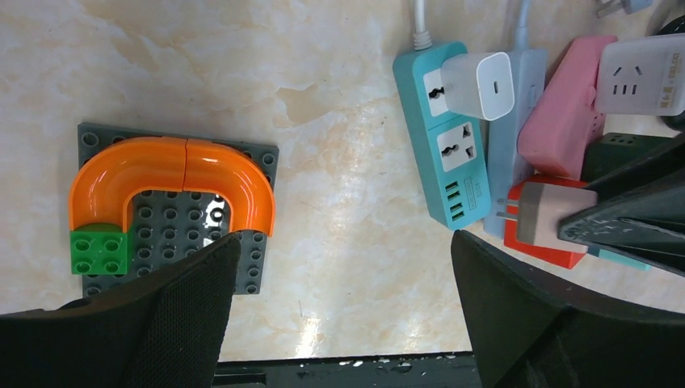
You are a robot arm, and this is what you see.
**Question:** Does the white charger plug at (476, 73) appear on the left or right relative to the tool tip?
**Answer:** Right, as far as I can tell.

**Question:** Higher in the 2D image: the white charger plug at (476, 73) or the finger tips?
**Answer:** The white charger plug at (476, 73) is higher in the 2D image.

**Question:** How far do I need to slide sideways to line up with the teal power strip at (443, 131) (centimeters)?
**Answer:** 7.6 centimeters right, roughly.

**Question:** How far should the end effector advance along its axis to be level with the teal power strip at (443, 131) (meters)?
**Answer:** 0.137 meters from the fingertips.

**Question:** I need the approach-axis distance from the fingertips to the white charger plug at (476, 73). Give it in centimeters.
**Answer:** 12.3 centimeters along the approach axis.

